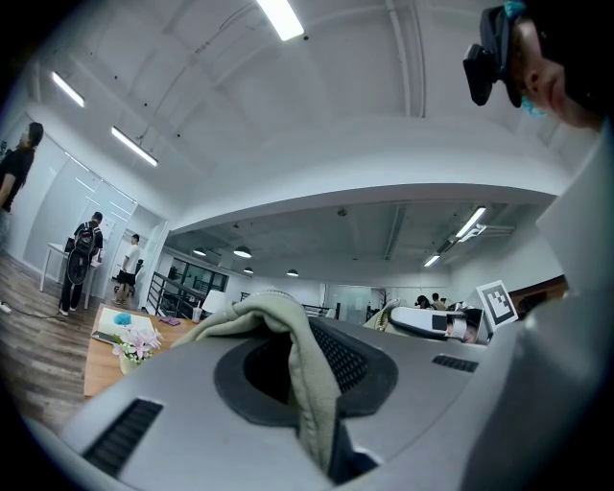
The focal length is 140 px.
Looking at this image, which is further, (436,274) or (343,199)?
(436,274)

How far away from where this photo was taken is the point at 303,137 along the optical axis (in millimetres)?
1960

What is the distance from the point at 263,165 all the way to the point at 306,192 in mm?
1203

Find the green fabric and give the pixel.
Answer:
[308,379]

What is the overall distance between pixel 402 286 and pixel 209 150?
753.4 cm

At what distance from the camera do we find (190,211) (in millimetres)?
2783

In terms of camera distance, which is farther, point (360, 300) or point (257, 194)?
point (360, 300)

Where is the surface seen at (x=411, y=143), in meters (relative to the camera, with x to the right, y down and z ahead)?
(1.168, -1.120, 1.173)

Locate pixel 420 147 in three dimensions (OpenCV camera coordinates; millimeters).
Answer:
(1228, -1040, 1105)

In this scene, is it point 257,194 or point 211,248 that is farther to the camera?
point 211,248

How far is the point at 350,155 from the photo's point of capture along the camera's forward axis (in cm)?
142.9

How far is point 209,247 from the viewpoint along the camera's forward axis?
17.744ft

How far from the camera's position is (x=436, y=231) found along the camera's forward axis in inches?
134.29

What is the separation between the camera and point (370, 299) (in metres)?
5.393

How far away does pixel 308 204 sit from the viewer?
4.905 feet

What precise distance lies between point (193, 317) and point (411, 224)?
4842mm

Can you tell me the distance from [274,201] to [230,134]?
205.2cm

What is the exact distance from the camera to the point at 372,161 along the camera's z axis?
1268mm
